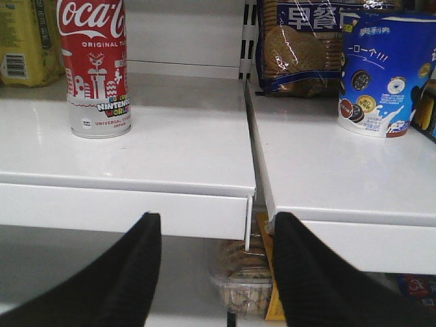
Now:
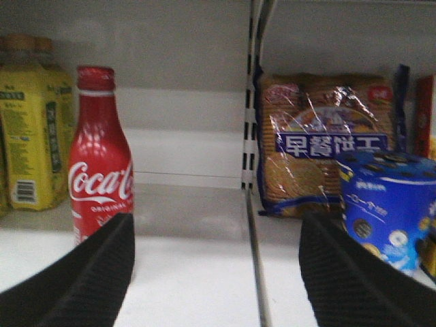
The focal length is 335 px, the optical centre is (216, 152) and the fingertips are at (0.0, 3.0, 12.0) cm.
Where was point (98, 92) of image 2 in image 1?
out of view
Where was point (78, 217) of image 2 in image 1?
[69, 55]
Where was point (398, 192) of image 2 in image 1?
[402, 32]
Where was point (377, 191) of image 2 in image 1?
[380, 35]
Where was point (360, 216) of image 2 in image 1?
[359, 67]
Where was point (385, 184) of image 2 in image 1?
[390, 25]
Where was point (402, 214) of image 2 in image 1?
[404, 57]
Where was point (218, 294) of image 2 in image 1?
[212, 139]
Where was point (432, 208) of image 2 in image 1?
[435, 53]
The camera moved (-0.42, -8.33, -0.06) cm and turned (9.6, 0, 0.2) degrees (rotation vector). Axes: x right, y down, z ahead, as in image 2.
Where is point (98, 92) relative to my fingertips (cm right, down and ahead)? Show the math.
Same point in image 1: out of view, so can't triangulate
Depth by eye ≈ 26.1 cm
Right of the camera = (x - centre x) * depth / focal length = (98 - 216) * 26.1 / 335 = -9.2 cm
Down from the camera = (y - centre y) * depth / focal length = (92 - 152) * 26.1 / 335 = -4.7 cm
From the fingertips = (right, down, depth) - fingertips = (-9.2, -4.7, 26.1) - (0.0, 3.0, 12.0) = (-9.2, -7.7, 14.1) cm
If I closed now, would that point be between the fingertips? no
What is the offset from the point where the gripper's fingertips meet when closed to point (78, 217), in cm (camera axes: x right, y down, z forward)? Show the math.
Same point in image 1: (69, 55)
Lens distortion: small
Without the rotation = (69, 55) rotated by (-9.6, 0, -0.2) degrees = (74, 114)
Parallax in y = 114 - 217 = -103 px
Pixels from centre = 114 - 152 = -38 px
Depth = (focal length * move down - pixels from centre * move ahead) / parallax = (335 * (-8.33) - (-38) * (-0.06)) / (-103) = (-2790.55 - 2.28) / (-103) = -2792.83 / (-103) = 27.1 cm
Right of the camera ≈ -11.0 cm
Down from the camera ≈ 5.2 cm
From the fingertips = (right, down, depth) - fingertips = (-11.0, 5.2, 27.1) - (0.0, 3.0, 12.0) = (-11.0, 2.2, 15.1) cm
If I closed now, would that point be between the fingertips? no
